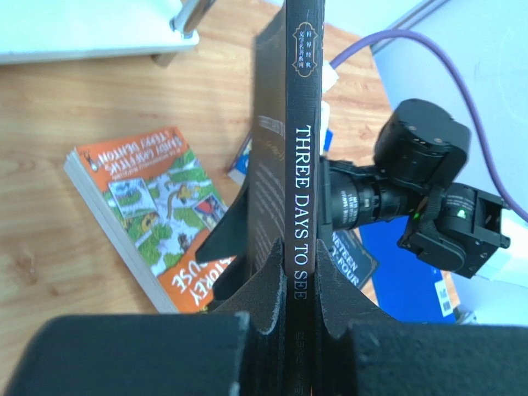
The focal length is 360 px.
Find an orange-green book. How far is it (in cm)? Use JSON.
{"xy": [143, 183], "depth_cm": 37.4}
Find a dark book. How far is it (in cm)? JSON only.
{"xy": [297, 77], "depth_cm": 9.2}
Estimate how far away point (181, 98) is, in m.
0.484
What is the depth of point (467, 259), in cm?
32.5
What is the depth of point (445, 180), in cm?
29.8
